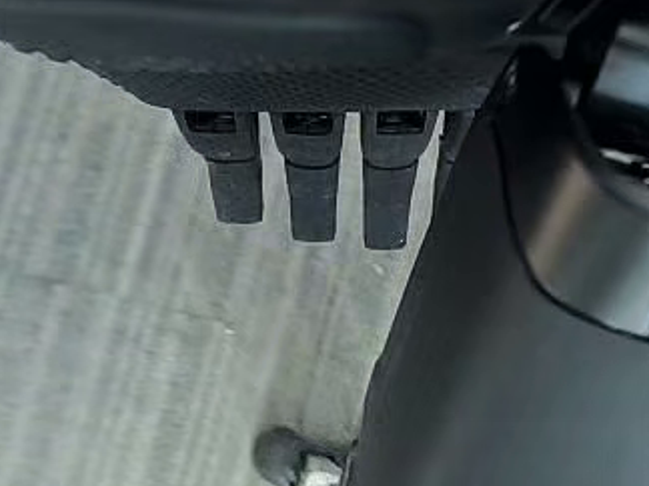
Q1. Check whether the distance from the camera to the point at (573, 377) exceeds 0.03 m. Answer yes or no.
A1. Yes

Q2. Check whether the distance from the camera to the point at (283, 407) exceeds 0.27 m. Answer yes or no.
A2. Yes

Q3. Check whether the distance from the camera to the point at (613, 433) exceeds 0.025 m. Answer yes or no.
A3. Yes

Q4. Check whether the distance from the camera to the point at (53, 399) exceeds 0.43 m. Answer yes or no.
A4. Yes

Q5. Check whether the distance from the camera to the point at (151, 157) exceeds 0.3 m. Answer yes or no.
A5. Yes

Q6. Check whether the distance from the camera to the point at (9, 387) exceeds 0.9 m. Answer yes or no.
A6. No

